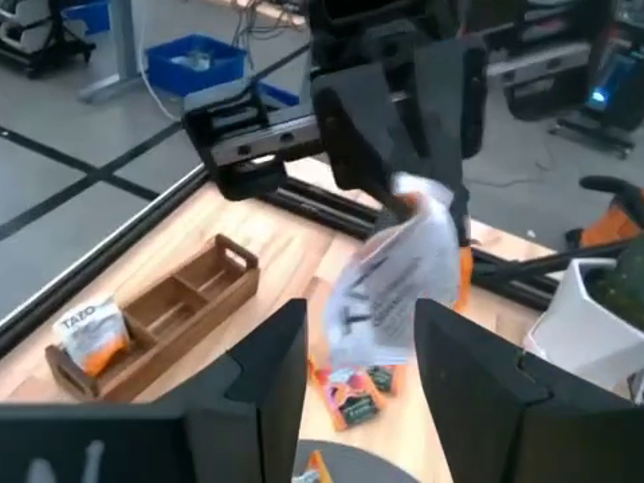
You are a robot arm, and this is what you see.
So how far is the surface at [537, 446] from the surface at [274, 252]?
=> 2.0 ft
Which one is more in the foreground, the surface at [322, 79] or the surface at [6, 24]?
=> the surface at [322, 79]
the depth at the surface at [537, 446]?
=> 0.2 ft
